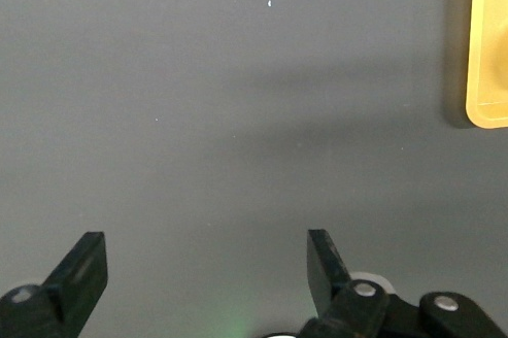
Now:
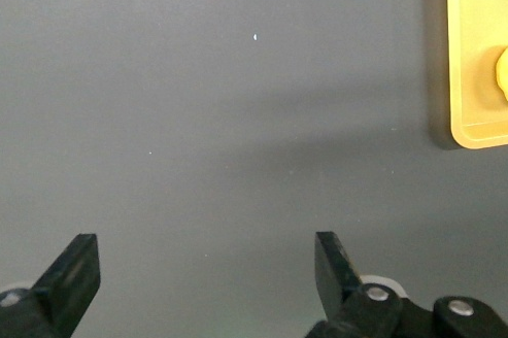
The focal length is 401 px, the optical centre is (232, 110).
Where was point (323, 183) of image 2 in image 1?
[330, 158]
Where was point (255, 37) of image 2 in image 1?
[269, 4]
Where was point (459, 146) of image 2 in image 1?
[472, 125]
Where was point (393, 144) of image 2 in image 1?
[404, 121]
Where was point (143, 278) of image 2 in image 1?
[146, 245]
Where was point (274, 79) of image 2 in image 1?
[287, 49]
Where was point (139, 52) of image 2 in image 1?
[148, 14]
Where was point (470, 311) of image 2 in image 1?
on the gripper
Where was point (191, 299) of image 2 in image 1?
[192, 267]
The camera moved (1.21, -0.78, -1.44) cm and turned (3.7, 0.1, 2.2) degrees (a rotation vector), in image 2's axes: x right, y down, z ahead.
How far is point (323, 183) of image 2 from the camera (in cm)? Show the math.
Match in image 1: (330, 158)
Lens distortion: small
Corrected for the turn = (330, 158) rotated by (-3.7, -0.1, -2.2) degrees = (332, 181)
Disparity in x = 332 - 323 = 9 px, too small to triangulate
Depth by eye ~ 58.7 cm
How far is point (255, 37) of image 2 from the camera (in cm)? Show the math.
Match in image 1: (269, 4)
Lens distortion: small
Corrected for the turn = (269, 4) rotated by (-3.7, -0.1, -2.2) degrees = (264, 30)
Disparity in x = 264 - 255 = 9 px, too small to triangulate
Depth by eye ~ 53.2 cm
